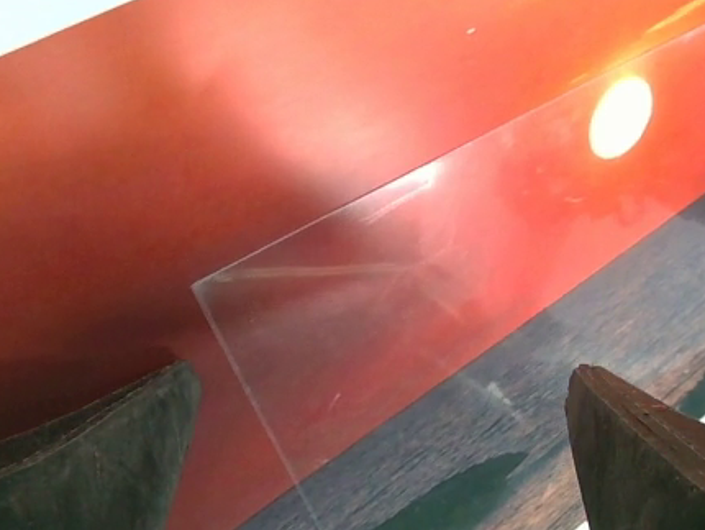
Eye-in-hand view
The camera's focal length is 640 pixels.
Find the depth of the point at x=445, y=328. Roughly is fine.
Depth: 19 cm.
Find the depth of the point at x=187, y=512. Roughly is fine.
Depth: 17 cm.
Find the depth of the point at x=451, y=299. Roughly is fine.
Depth: 19 cm.
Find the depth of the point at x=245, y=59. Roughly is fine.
Depth: 13 cm.
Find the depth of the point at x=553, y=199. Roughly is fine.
Depth: 19 cm.
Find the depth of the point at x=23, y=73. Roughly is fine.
Depth: 12 cm.
